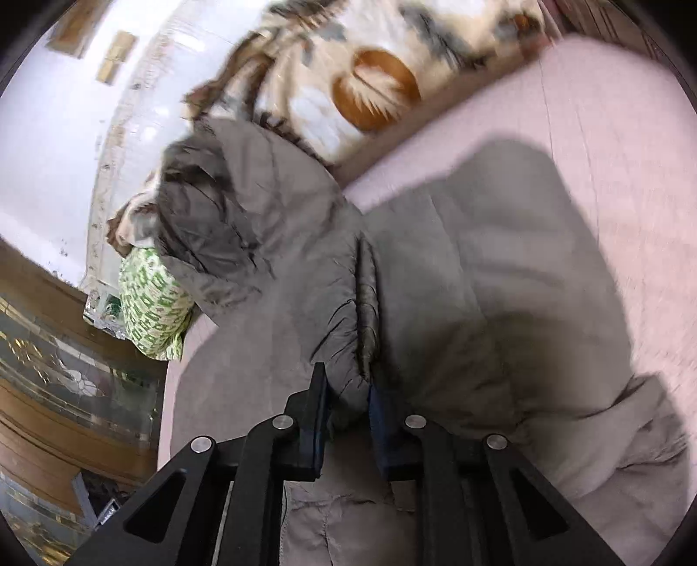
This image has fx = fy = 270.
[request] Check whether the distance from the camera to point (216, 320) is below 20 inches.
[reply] yes
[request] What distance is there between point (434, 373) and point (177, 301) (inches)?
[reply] Estimated: 22.2 inches.
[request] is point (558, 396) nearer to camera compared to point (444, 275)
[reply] yes
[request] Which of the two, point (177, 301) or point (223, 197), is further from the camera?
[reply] Point (177, 301) is the more distant one.
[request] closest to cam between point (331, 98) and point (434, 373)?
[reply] Point (434, 373), it seems.
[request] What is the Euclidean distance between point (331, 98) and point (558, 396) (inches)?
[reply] About 15.0 inches apart.
